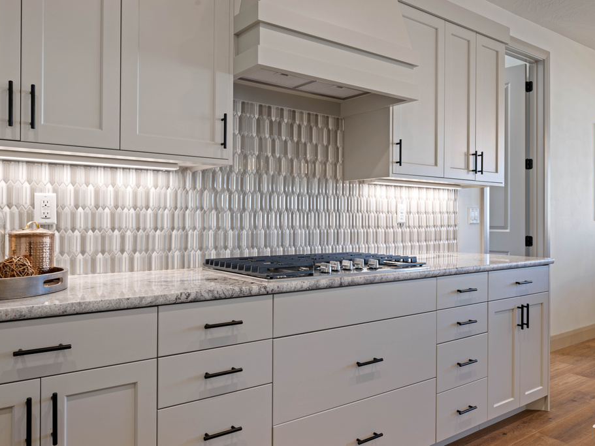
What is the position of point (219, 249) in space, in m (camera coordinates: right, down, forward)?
(-0.39, 0.13, 2.24)

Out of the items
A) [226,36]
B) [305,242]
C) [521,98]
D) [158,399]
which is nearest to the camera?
[158,399]

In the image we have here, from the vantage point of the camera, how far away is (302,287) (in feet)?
5.57

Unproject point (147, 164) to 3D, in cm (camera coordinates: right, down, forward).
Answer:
(-63, -25, 189)

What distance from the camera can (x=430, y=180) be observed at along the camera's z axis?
2.64 meters

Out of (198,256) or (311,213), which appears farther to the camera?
(311,213)

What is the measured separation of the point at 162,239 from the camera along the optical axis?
6.76ft

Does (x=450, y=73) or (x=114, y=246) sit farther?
(x=450, y=73)

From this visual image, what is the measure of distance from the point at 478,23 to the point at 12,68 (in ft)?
8.44

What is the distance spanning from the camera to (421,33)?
2536 mm

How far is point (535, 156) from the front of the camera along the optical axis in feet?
13.1

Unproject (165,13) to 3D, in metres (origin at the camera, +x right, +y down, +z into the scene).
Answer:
(-0.50, -0.79, 1.71)

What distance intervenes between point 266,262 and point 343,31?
3.55 ft

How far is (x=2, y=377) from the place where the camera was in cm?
116

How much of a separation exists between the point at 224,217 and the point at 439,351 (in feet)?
4.04

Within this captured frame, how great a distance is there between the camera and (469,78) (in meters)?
2.81

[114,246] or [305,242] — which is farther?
[305,242]

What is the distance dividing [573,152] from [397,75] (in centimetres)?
289

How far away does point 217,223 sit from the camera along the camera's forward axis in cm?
224

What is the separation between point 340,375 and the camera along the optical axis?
1823 mm

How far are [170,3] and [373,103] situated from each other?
1.17 metres

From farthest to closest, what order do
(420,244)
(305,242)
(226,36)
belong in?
(420,244), (305,242), (226,36)

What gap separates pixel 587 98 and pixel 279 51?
12.9ft
